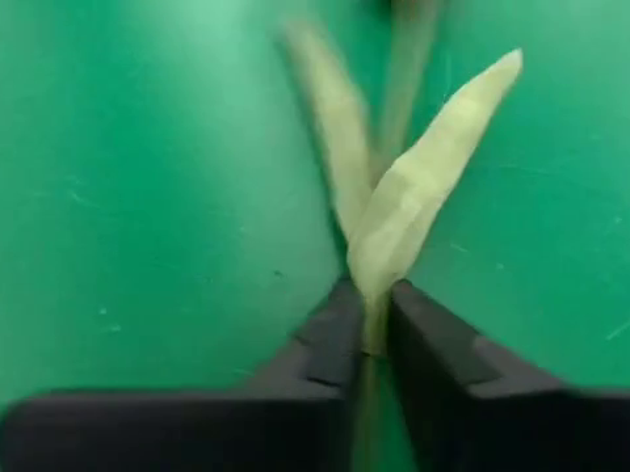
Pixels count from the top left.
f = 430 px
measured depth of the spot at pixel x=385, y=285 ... 10 centimeters
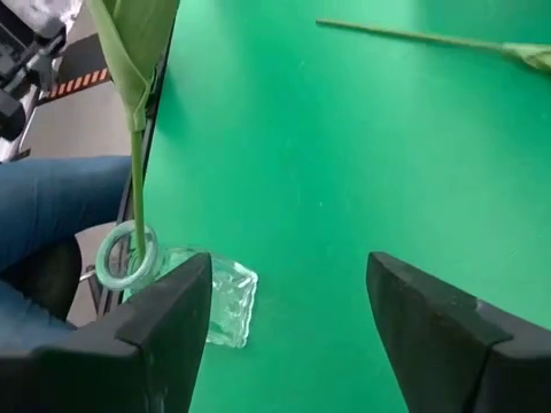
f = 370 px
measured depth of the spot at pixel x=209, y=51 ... 43 centimeters
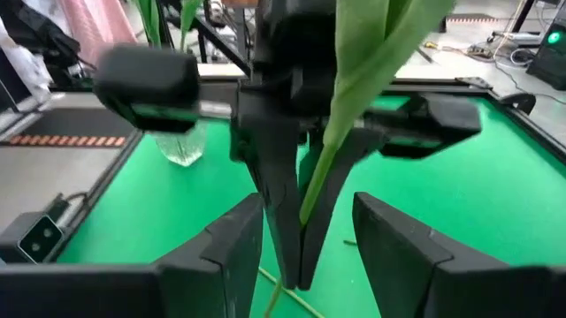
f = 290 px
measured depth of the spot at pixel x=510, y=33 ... 371 centimeters
